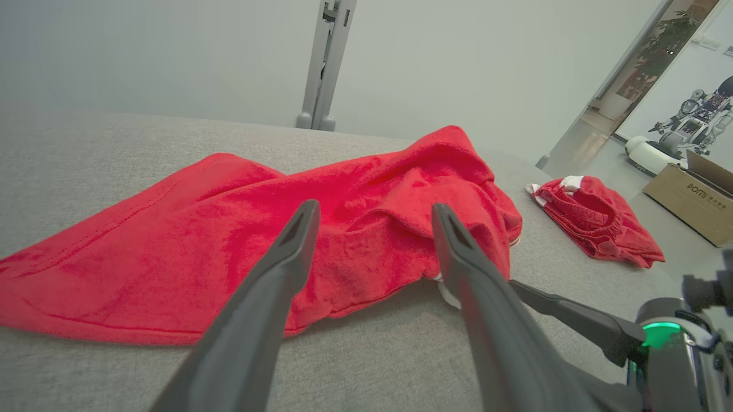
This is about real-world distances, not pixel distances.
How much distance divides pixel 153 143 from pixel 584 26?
1157 mm

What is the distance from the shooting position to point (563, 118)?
108.2cm

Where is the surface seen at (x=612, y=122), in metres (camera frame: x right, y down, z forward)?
(3.350, -1.011, 3.661)

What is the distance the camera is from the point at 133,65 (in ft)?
1.788

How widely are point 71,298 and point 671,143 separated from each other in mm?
3875

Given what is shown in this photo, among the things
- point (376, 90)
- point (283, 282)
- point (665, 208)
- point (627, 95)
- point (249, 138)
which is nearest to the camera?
point (283, 282)

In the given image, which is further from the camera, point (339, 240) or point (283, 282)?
point (339, 240)

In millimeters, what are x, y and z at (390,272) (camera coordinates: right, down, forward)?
(16, 49, 179)

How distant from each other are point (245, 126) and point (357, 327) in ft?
0.974

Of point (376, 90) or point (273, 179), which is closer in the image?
point (273, 179)

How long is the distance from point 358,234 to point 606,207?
39.0cm

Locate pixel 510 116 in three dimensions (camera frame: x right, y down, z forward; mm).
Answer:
(517, -289, 987)

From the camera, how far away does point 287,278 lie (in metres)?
0.074

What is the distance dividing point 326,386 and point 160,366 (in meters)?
0.093

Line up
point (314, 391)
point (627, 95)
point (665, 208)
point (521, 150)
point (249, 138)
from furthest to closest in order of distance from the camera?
point (627, 95) → point (665, 208) → point (521, 150) → point (249, 138) → point (314, 391)

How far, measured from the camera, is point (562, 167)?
1.955 m

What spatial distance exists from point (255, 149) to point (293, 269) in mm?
281

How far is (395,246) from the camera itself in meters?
0.180

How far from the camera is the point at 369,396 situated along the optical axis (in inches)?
6.62

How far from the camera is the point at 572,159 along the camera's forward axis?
85.14 inches

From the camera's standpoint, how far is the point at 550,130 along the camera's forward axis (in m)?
1.103

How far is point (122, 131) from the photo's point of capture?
0.930 ft

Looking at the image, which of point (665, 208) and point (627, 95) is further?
point (627, 95)
